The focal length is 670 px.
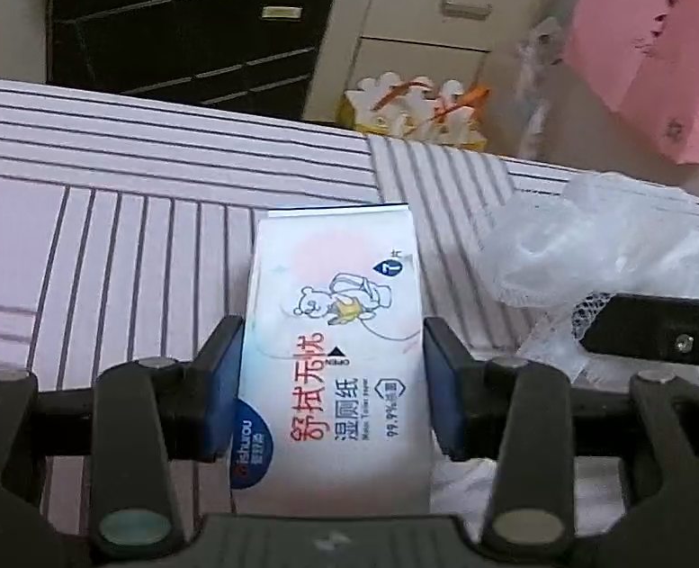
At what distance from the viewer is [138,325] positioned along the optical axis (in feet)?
0.68

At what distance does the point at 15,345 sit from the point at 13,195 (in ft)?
0.22

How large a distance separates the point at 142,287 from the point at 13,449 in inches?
5.62

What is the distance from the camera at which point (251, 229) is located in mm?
247

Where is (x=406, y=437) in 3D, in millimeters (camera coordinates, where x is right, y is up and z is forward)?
(12, -33, 142)

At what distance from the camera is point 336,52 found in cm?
108.8

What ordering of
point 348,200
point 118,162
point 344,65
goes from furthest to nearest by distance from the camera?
point 344,65 > point 348,200 > point 118,162

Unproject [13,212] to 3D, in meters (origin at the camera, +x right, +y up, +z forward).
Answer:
(-0.120, 0.022, 0.218)

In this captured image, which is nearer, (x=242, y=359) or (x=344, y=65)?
(x=242, y=359)

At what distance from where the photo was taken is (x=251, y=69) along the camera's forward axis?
2.646 ft

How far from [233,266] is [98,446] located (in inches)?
6.13

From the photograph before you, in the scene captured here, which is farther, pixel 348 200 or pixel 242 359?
pixel 348 200

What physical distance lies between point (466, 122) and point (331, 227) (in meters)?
1.00

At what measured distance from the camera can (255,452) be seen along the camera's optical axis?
5.52 inches

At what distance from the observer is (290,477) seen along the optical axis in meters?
0.14

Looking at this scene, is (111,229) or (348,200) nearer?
(111,229)

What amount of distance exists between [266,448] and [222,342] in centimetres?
2.5

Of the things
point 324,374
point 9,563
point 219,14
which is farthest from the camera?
point 219,14

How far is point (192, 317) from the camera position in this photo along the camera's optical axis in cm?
21.4

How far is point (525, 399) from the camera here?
0.10 metres

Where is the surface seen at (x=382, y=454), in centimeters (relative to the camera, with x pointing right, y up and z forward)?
(0.7, -3.6, 13.9)

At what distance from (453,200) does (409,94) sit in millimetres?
914

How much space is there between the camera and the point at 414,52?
1.13m
